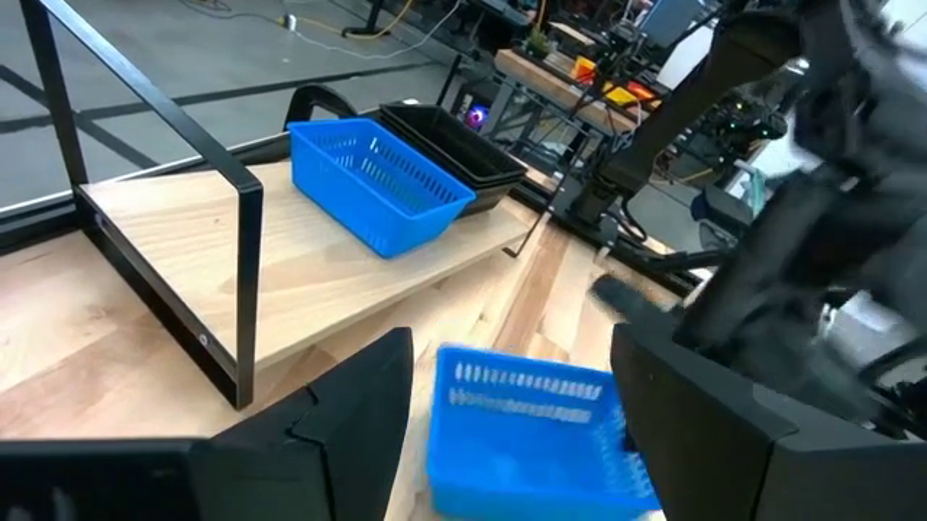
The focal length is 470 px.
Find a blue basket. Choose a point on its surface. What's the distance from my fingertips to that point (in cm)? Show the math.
Where the fingertips would meet: at (511, 347), depth ~ 11.0 cm
Blue basket: at (381, 214), depth ~ 39.3 cm
Forward = object depth - fingertip depth = 39.3 - 11.0 = 28.3 cm
Right of the fingertips ~ -8.2 cm
Down from the fingertips ~ -6.1 cm
Straight-line distance = sqrt(forward**2 + right**2 + down**2) = sqrt(28.3**2 + (-8.2)**2 + (-6.1)**2) = 30.1 cm
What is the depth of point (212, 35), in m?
2.754
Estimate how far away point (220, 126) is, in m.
2.051
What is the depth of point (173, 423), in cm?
27.9
